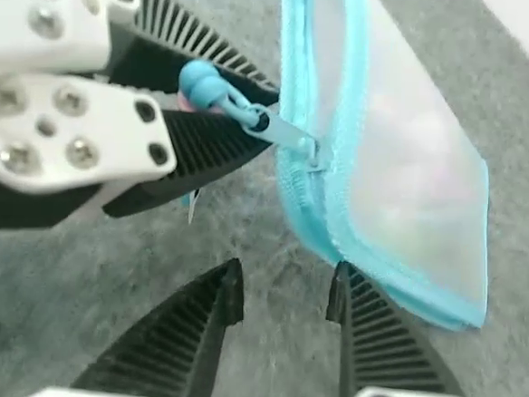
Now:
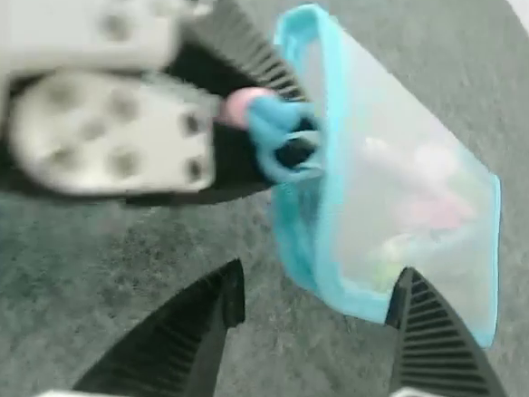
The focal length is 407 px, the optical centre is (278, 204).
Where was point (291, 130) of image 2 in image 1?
moved
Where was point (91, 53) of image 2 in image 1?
moved
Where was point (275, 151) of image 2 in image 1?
moved
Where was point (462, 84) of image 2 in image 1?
[437, 74]
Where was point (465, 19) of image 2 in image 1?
[433, 10]
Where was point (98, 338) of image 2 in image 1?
hidden
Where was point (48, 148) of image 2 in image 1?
moved
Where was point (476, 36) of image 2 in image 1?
[446, 25]
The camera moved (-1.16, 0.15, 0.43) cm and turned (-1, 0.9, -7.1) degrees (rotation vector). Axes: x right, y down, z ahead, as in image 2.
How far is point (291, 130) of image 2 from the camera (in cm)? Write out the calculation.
Match in image 1: it moved, so can't triangulate
Estimated depth ≈ 12.0 cm
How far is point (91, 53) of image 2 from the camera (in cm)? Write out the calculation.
Match in image 1: it moved, so can't triangulate
Estimated depth ≈ 6.7 cm
